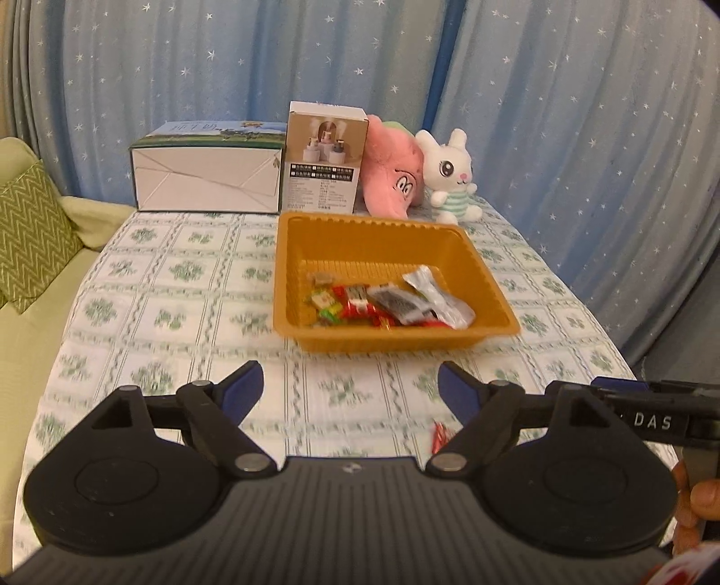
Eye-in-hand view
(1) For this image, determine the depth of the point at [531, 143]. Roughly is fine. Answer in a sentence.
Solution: Relative to the camera, the point at [531, 143] sits at a depth of 0.76 metres.
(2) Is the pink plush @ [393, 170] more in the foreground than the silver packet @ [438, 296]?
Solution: no
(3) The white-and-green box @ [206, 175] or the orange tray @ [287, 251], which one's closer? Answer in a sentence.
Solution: Depth-wise, of the orange tray @ [287, 251] and the white-and-green box @ [206, 175], the nearer is the orange tray.
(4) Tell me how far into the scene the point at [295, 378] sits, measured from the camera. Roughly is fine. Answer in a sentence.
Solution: The point at [295, 378] appears at a camera distance of 0.33 metres.
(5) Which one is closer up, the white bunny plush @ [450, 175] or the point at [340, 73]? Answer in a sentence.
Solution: When the white bunny plush @ [450, 175] and the point at [340, 73] are compared by distance to the camera, the closer is the white bunny plush @ [450, 175].
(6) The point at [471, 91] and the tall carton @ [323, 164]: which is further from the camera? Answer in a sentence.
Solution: Of the point at [471, 91] and the tall carton @ [323, 164], the one farther from the camera is the point at [471, 91].
